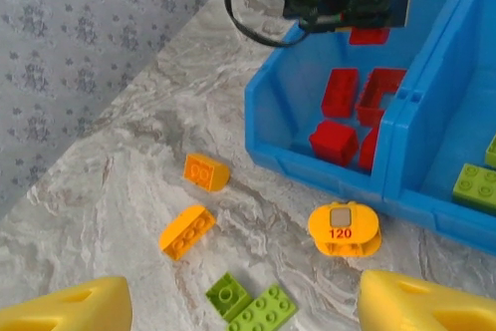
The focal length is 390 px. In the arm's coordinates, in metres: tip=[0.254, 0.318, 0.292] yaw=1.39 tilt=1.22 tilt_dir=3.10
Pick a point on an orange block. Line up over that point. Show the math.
Orange block: at (192, 223)
Where the gripper would land: below the image
Gap right in the image ≈ -0.147 m
Gap up in the image ≈ 0.187 m
Image right, in the arm's axes = (cos(yaw), sin(yaw)) = (cos(1.39), sin(1.39)) = (0.180, 0.984)
Image up, in the arm's axes = (-sin(yaw), cos(yaw)) = (-0.984, 0.180)
Move = gap right × image right + gap up × image up = -0.147 × (0.180, 0.984) + 0.187 × (-0.984, 0.180) = (-0.210, -0.111) m
Goal = tip + move = (0.254, 0.318) + (-0.210, -0.111) = (0.044, 0.207) m
Length of the move = √((-0.210)² + (-0.111)²) = 0.238 m
Lined up already (within 0.02 m)? 0.238 ≥ 0.02, so no
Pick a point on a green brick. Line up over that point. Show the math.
Green brick: at (272, 308)
Where the gripper would land: below the image
Gap right in the image ≈ -0.070 m
Gap up in the image ≈ 0.092 m
Image right, in the arm's axes = (cos(yaw), sin(yaw)) = (cos(1.39), sin(1.39)) = (0.180, 0.984)
Image up, in the arm's axes = (-sin(yaw), cos(yaw)) = (-0.984, 0.180)
Move = gap right × image right + gap up × image up = -0.070 × (0.180, 0.984) + 0.092 × (-0.984, 0.180) = (-0.103, -0.052) m
Goal = tip + move = (0.254, 0.318) + (-0.103, -0.052) = (0.151, 0.266) m
Length of the move = √((-0.103)² + (-0.052)²) = 0.115 m
Lined up already (within 0.02 m)? 0.115 ≥ 0.02, so no
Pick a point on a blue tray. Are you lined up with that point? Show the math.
Blue tray: at (475, 48)
Where the gripper would land: below the image
Gap right in the image ≈ 0.186 m
Gap up in the image ≈ 0.316 m
Image right, in the arm's axes = (cos(yaw), sin(yaw)) = (cos(1.39), sin(1.39)) = (0.180, 0.984)
Image up, in the arm's axes = (-sin(yaw), cos(yaw)) = (-0.984, 0.180)
Move = gap right × image right + gap up × image up = 0.186 × (0.180, 0.984) + 0.316 × (-0.984, 0.180) = (-0.277, 0.240) m
Goal = tip + move = (0.254, 0.318) + (-0.277, 0.240) = (-0.023, 0.558) m
Length of the move = √((-0.277)² + 0.240²) = 0.367 m
Lined up (within 0.02 m)? 0.367 ≥ 0.02, so no
